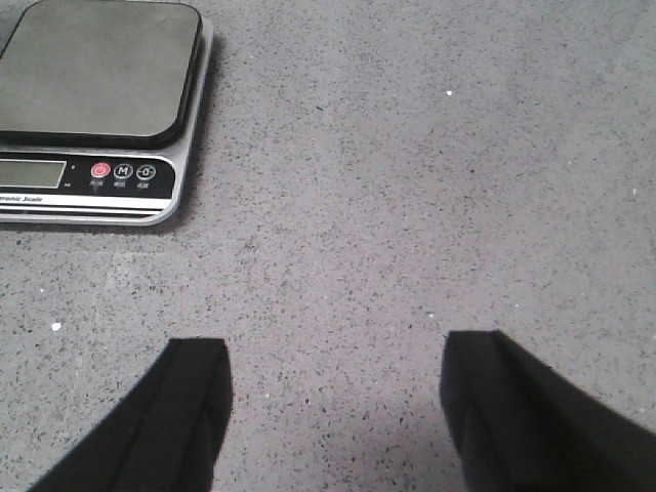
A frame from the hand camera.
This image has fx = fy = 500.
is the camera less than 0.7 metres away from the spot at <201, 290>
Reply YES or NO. YES
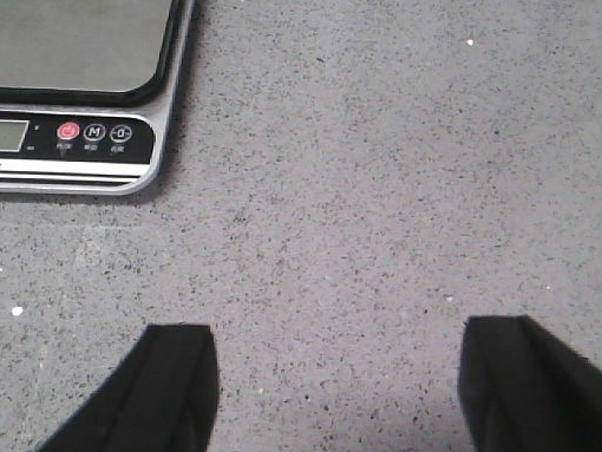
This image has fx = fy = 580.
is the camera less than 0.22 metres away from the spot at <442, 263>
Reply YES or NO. NO
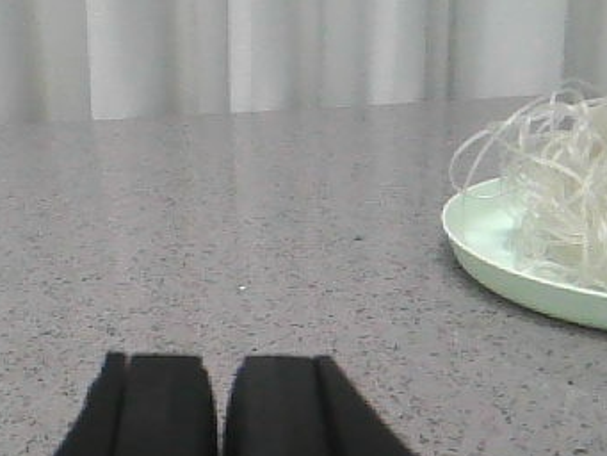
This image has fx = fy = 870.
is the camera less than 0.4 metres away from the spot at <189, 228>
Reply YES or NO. NO
